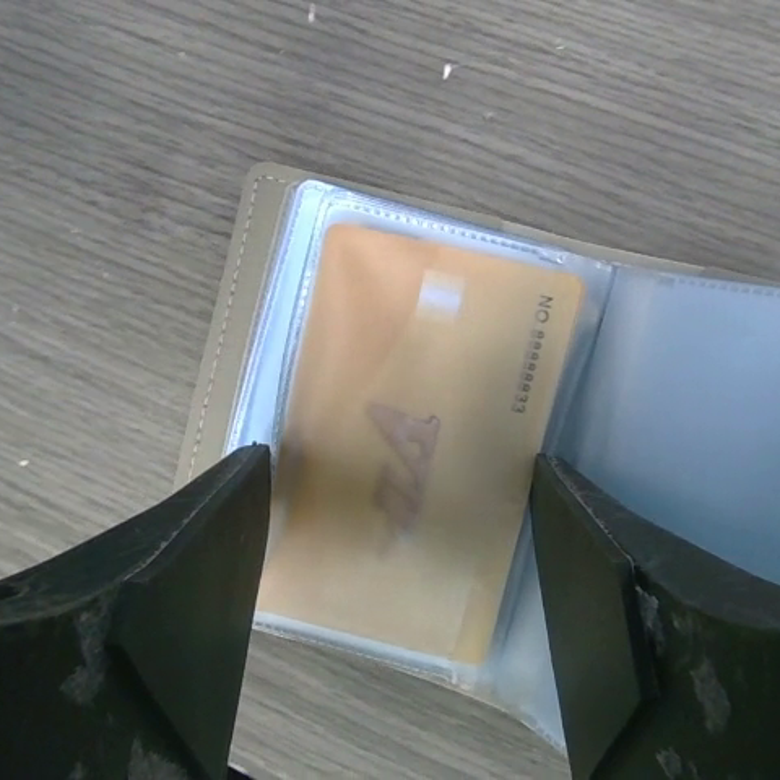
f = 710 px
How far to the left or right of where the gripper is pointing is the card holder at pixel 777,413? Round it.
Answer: 6 cm right
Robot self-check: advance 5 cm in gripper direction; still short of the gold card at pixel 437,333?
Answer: no
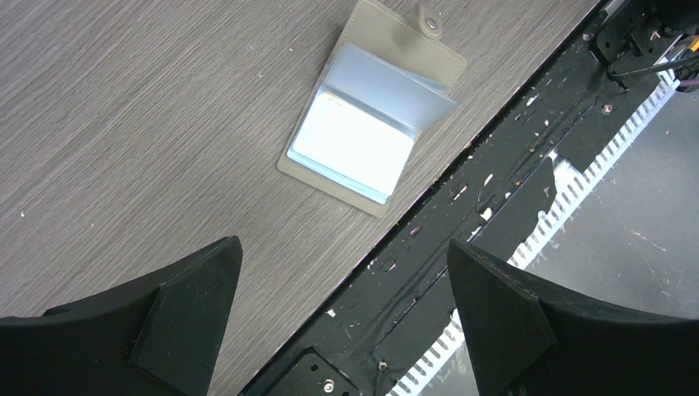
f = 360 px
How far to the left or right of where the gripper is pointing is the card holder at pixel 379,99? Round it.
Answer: 3 cm right
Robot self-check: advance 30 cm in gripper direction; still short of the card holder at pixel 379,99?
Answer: no
